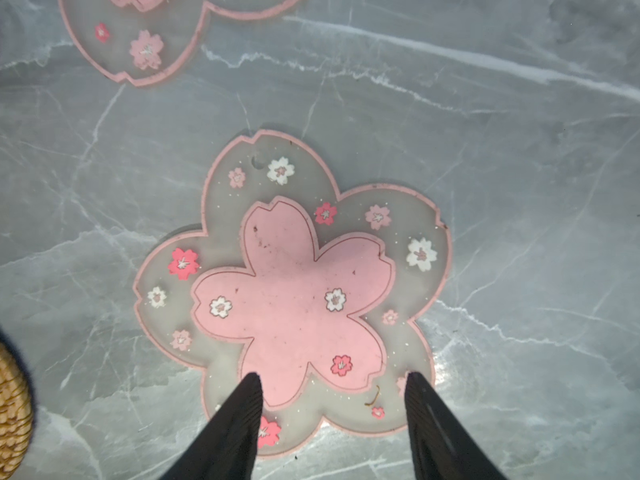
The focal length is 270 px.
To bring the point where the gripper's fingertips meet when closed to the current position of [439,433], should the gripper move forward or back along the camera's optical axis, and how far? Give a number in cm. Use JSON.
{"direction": "back", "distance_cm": 2.9}

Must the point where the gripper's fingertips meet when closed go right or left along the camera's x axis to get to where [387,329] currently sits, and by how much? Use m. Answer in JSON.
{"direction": "right", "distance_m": 0.028}

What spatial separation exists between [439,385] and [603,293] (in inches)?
3.54

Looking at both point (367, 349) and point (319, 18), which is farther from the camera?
point (367, 349)

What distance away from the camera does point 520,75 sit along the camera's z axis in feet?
0.37

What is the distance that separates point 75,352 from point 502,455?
233 mm

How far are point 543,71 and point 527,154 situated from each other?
0.109 feet

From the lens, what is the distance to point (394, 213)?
0.13 meters

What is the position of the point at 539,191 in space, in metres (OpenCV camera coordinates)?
(0.102, -0.021, 0.119)

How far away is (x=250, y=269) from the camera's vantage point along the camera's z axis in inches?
5.36

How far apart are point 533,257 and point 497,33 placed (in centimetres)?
9.6

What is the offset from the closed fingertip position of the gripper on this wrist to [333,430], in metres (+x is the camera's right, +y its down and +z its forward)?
(0.002, 0.046, 0.050)

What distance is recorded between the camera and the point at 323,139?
124 millimetres

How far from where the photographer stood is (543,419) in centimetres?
13.6

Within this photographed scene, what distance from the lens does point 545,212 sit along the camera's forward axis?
12.1cm

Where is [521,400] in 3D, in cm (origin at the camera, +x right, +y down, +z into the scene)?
(10.5, 7.7, 13.5)

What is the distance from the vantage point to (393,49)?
116 millimetres

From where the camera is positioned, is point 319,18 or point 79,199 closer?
point 319,18

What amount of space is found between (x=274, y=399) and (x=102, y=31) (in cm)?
18.3

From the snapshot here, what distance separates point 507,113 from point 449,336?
10.2 centimetres

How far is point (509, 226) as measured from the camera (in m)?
0.12

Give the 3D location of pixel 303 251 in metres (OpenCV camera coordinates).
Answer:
(-0.008, 0.005, 0.133)

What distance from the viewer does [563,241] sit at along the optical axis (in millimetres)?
122

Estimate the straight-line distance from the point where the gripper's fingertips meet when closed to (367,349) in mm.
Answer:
46
